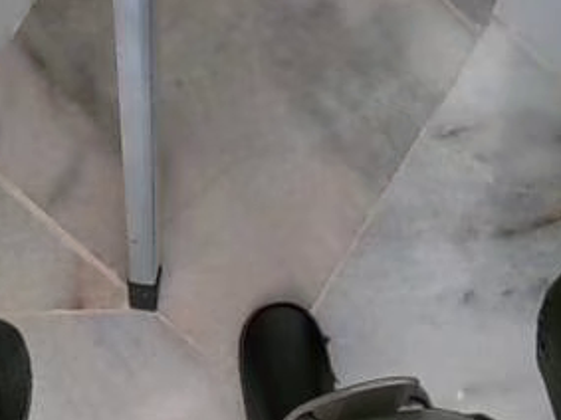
Tell me the distance from the camera to point [92, 82].
(1) 100.1 centimeters
(2) 40.1 centimeters
(3) 63.4 centimeters
3
What's the depth to point [421, 88]?
(1) 65.0 centimeters
(2) 137.0 centimeters
(3) 608.0 centimeters
(4) 288.6 centimeters
1
Give the depth of point [288, 197] relative to the camera.
(1) 63.7 centimeters
(2) 112.5 centimeters
1
What depth would a depth sensor at the camera report for point [462, 193]?
(1) 305.8 centimeters
(2) 140.7 centimeters
(3) 64.7 centimeters
3
Estimate how far from the lens point [195, 268] is.
(1) 62.8 centimeters
(2) 33.1 centimeters
1
In this picture, how far from the camera is point [288, 107]?
(1) 64.2 centimeters
(2) 123.9 centimeters
(3) 33.3 centimeters
1
Find the distance between point [92, 82] and point [462, 193].
(1) 47.3 centimeters
(2) 30.4 centimeters
(3) 113.9 centimeters
(4) 73.4 centimeters
2
What is the depth value of point [336, 327]?
(1) 120.8 centimeters
(2) 63.2 centimeters
2
